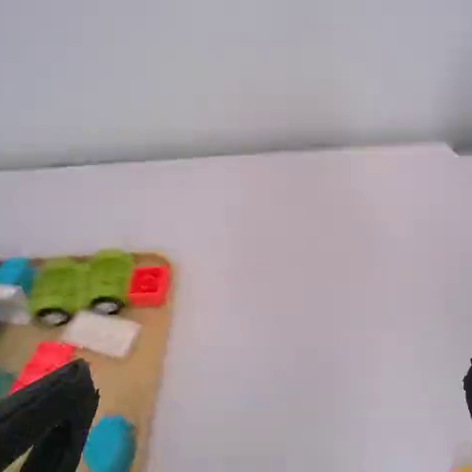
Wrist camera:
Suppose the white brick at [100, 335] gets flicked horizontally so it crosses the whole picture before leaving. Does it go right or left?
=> right
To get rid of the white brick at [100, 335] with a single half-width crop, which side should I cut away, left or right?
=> left
